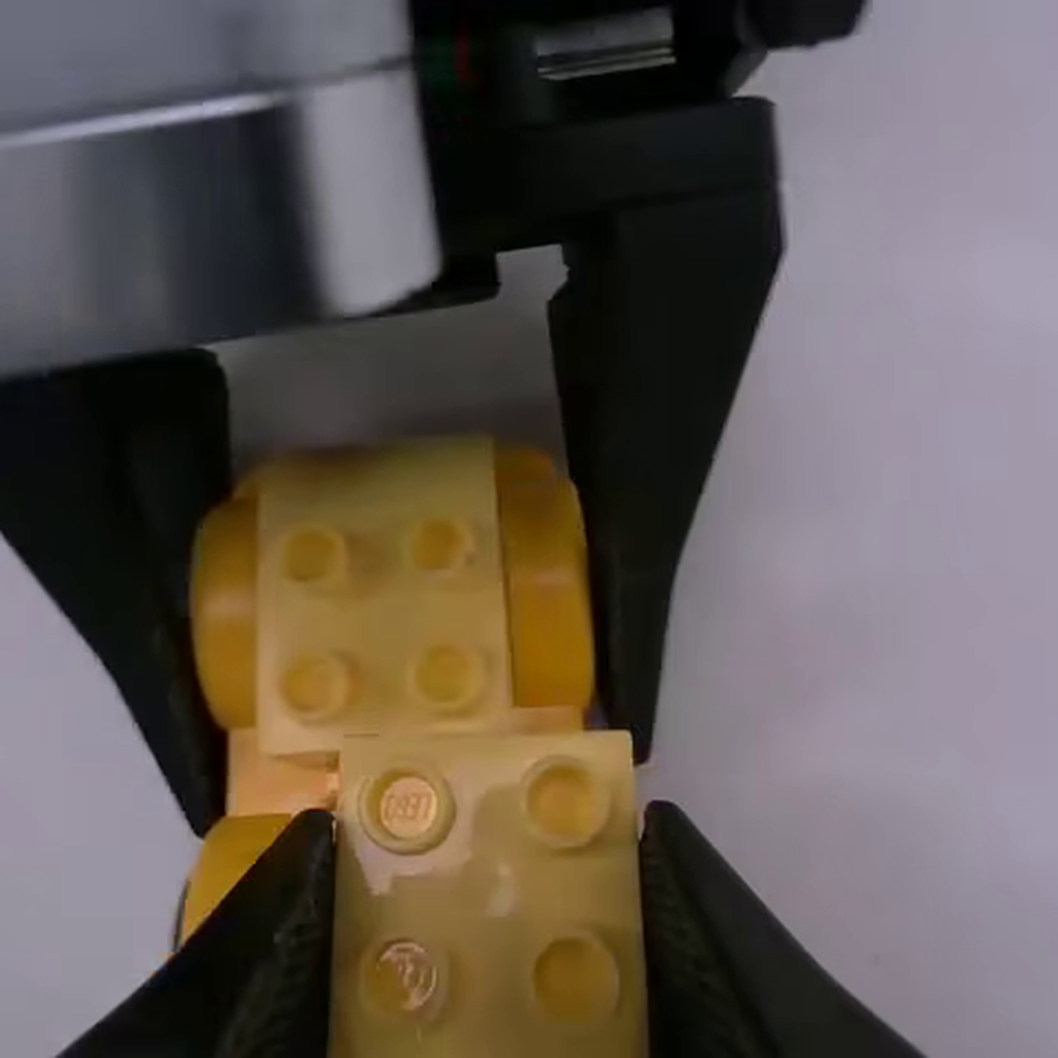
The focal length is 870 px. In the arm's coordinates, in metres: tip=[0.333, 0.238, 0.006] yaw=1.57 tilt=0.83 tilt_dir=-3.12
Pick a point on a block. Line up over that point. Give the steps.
Block: pixel (488, 913)
Where the gripper would land: (493, 856)
Offset right in the picture ~ -0.001 m
Offset up in the picture ~ -0.006 m
Picture right, in the arm's axes = (cos(yaw), sin(yaw)) = (cos(1.57), sin(1.57)) = (0.001, 1.000)
Picture up, in the arm's axes = (-sin(yaw), cos(yaw)) = (-1.000, 0.001)
Move = offset right * picture right + offset up * picture up = -0.001 * (0.001, 1.000) + (-0.006) * (-1.000, 0.001) = (0.006, -0.001) m
Target = tip + move = (0.333, 0.238) + (0.006, -0.001) = (0.339, 0.237) m
Distance to move = sqrt(0.006**2 + (-0.001)**2) = 0.006 m
Already lined up (within 0.02 m)? 0.006 < 0.02, so yes
